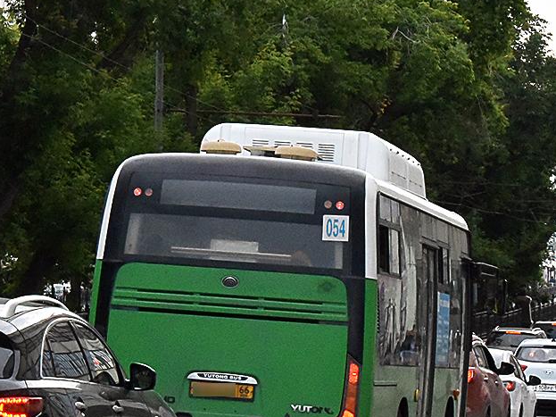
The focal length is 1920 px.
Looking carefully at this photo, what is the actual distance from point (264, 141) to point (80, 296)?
36099mm

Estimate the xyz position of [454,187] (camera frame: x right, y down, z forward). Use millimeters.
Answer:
(6448, -783, 69975)

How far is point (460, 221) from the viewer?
2196 cm

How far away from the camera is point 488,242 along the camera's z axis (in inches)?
2769

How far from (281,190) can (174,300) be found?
4.29 feet

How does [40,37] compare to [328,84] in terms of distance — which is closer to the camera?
[40,37]

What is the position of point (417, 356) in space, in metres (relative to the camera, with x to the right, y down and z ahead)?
(1.35, 1.44, 18.60)

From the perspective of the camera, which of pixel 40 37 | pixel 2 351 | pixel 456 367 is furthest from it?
pixel 40 37

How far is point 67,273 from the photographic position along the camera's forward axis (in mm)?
49064

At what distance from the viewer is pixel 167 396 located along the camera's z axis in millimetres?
16422

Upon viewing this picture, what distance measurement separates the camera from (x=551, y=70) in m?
74.9

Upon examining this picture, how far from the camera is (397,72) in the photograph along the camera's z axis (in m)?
58.0

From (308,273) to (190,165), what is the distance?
1397 mm

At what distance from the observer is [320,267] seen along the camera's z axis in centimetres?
1626

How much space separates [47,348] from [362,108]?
156 feet

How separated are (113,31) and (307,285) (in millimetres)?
24893

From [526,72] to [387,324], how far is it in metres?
58.4

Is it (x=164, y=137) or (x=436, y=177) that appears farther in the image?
(x=436, y=177)

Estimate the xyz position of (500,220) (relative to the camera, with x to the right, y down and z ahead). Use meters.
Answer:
(8.39, 0.44, 72.32)

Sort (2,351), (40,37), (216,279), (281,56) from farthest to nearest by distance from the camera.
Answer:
(281,56), (40,37), (216,279), (2,351)

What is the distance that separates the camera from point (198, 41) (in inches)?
1567

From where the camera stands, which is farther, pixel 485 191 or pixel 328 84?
pixel 485 191

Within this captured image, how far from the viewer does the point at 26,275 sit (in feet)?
159
